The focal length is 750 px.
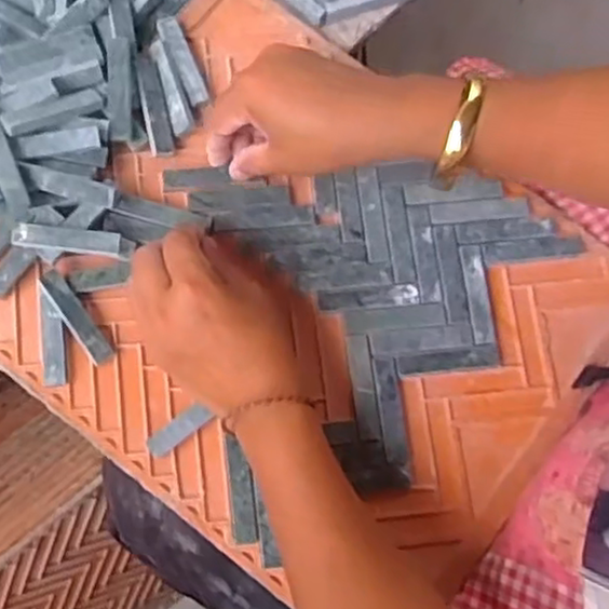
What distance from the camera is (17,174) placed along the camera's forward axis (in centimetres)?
42.7

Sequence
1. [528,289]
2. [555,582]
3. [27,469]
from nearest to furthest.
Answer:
[555,582] < [528,289] < [27,469]

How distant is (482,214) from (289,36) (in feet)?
0.56

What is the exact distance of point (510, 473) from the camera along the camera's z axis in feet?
1.47

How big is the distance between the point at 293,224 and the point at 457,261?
0.343 ft

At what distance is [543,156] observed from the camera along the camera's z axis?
0.39m

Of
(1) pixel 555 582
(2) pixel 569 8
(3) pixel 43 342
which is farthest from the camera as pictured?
(2) pixel 569 8

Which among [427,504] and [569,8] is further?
[569,8]

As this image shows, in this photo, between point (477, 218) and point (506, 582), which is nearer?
point (506, 582)

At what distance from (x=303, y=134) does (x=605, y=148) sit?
149 mm

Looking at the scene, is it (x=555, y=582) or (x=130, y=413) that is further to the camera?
(x=130, y=413)

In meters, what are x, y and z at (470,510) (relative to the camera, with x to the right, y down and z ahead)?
(0.096, 0.120, 0.441)

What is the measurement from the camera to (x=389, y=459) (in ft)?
1.44

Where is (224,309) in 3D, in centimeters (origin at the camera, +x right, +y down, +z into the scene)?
(-4.3, 0.3, 39.2)

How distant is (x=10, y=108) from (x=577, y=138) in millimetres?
313

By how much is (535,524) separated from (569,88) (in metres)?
0.23

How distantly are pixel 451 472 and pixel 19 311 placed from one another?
27.4cm

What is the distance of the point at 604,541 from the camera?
311mm

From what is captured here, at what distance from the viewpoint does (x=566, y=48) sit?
1.01 meters

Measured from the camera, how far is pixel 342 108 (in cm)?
38.9

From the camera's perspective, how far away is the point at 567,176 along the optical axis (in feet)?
1.29

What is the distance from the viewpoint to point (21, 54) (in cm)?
44.5

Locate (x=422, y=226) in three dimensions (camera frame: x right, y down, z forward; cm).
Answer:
(7.3, -4.9, 47.7)
